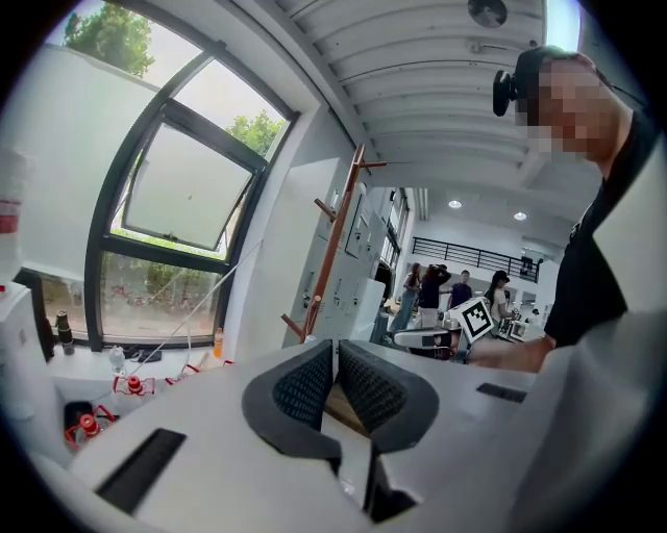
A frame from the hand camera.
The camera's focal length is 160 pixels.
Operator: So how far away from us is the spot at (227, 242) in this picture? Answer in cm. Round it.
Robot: 117 centimetres
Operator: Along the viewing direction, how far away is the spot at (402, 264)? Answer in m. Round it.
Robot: 5.28 metres
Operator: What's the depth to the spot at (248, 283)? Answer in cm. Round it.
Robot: 98 centimetres
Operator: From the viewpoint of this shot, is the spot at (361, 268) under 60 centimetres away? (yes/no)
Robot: no
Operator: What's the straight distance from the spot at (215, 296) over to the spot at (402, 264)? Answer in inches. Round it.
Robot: 212 inches
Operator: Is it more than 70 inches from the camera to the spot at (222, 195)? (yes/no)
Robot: no
